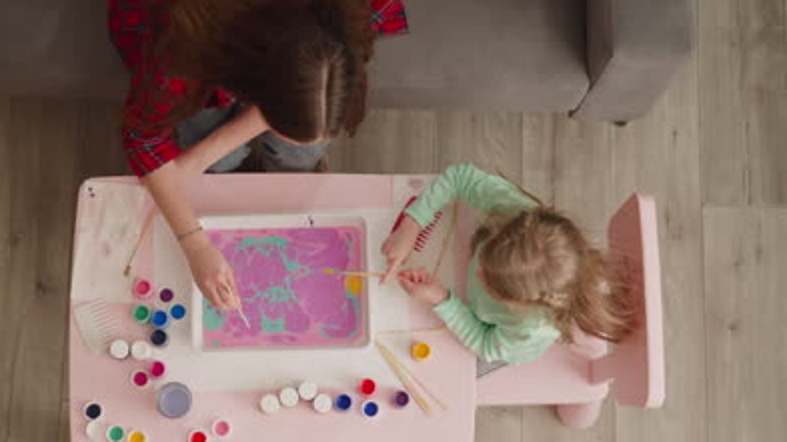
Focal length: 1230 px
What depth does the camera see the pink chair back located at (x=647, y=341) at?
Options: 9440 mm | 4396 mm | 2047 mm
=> 2047 mm
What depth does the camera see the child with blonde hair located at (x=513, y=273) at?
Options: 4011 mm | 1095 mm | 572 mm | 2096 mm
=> 2096 mm
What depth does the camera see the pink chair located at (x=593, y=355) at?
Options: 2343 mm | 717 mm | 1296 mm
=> 2343 mm
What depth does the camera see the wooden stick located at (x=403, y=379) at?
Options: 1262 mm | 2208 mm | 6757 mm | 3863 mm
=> 2208 mm
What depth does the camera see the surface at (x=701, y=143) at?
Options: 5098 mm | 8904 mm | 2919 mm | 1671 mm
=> 2919 mm
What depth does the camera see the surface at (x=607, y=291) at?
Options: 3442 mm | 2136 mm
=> 2136 mm
